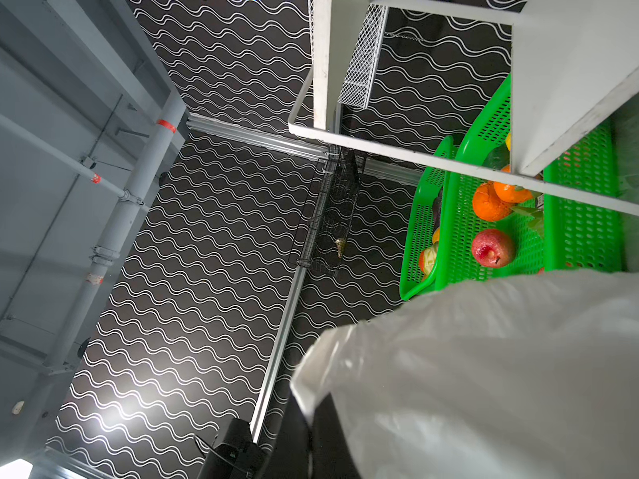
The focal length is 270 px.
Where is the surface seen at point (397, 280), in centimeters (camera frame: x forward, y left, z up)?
(81.9, -23.2, -11.3)

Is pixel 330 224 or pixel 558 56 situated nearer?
pixel 558 56

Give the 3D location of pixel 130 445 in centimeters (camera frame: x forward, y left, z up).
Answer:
(70.7, 50.2, -51.4)

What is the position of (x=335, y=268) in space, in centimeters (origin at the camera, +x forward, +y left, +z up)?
(82.9, -4.7, -8.2)

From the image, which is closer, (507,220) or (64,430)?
(507,220)

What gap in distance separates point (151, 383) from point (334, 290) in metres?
0.567

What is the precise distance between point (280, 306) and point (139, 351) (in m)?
0.418

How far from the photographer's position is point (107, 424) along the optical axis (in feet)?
2.353

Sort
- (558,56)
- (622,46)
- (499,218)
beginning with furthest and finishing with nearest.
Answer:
(499,218) > (558,56) > (622,46)

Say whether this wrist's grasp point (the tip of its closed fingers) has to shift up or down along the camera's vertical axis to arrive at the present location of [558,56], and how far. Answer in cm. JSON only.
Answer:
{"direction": "up", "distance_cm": 17.6}

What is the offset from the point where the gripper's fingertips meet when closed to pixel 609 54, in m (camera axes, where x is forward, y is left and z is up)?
(0.063, -0.171, 0.148)

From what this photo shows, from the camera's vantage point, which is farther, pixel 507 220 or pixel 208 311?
pixel 208 311

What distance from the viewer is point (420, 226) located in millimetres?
824

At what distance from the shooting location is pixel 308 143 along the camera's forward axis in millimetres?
894

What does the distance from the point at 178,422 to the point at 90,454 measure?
23.9 centimetres

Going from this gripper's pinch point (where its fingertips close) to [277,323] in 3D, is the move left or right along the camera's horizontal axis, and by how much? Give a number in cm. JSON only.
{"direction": "left", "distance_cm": 11.9}

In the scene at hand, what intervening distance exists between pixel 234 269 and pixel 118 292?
35.6 centimetres

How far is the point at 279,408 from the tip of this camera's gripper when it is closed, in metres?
0.749

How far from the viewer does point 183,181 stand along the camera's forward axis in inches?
35.27

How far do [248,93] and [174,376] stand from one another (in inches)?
31.04

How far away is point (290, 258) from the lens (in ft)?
2.726

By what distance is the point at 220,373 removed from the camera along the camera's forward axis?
2.463ft

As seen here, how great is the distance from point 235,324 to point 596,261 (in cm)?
75.5

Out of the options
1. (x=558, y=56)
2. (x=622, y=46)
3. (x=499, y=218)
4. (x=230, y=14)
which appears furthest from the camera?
(x=230, y=14)

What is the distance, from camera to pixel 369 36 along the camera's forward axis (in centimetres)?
37.0

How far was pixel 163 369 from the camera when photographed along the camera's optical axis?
750 millimetres

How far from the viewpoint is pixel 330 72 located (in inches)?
7.52
